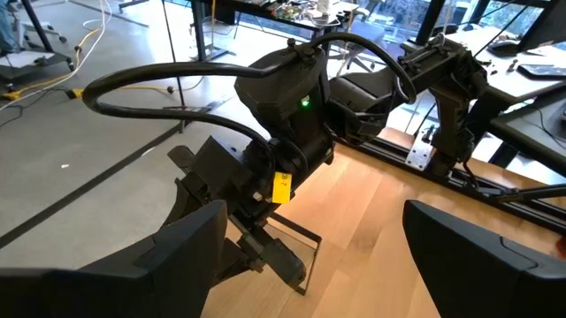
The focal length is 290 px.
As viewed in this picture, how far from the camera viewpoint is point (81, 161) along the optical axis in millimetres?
1845

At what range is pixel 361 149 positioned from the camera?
817 mm

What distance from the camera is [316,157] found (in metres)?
0.29

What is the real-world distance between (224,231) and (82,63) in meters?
3.53

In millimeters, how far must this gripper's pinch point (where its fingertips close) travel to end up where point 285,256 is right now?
142

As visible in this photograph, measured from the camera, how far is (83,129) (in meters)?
2.10

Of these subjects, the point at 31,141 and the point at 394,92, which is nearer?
the point at 394,92

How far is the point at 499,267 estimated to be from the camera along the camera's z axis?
6.2 cm

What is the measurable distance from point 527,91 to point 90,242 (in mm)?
1900

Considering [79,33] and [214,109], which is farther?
[79,33]

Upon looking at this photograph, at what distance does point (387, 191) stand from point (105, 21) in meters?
4.33

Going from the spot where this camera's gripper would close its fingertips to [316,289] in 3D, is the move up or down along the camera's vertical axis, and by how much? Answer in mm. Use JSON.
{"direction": "down", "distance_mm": 212}

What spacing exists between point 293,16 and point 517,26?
54.29 inches

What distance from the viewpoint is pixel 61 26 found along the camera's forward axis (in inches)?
133.55

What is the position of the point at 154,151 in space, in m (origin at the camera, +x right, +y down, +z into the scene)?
(-0.909, -0.072, 1.975)

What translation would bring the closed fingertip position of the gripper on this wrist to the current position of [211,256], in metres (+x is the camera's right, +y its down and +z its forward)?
(-0.034, 0.011, -0.018)

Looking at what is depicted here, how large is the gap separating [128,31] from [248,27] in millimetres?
1472

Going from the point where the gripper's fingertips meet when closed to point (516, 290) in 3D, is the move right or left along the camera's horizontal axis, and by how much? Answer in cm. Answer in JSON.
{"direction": "right", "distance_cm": 3.8}

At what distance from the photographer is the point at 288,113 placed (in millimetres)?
238

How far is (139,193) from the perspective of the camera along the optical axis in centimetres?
168.0

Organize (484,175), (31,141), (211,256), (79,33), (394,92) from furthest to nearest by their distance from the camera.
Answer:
(79,33)
(31,141)
(484,175)
(394,92)
(211,256)

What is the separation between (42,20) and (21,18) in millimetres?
594

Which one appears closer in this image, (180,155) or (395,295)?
(180,155)

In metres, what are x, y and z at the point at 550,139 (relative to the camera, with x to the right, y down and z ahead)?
(0.765, -0.066, 0.818)

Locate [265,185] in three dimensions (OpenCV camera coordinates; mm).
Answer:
(-16, 19, 230)

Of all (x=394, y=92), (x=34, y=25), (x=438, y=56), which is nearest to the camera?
(x=394, y=92)

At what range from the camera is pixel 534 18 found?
1051 mm
